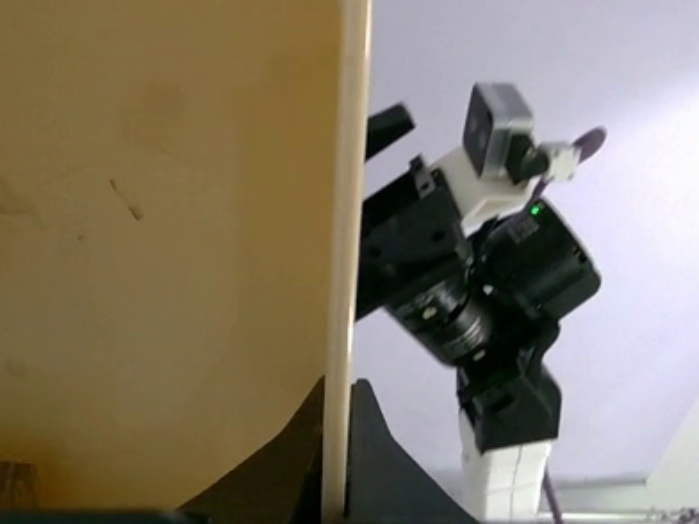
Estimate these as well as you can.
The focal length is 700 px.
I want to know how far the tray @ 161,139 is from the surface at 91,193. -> Approx. 1.9 cm
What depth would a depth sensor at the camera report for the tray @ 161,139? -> Approx. 13.4 cm
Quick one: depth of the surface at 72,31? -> Approx. 12.7 cm
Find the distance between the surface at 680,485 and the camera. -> Approx. 97.1 cm
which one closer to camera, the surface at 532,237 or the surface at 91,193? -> The surface at 91,193
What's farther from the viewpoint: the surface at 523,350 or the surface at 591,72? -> The surface at 591,72
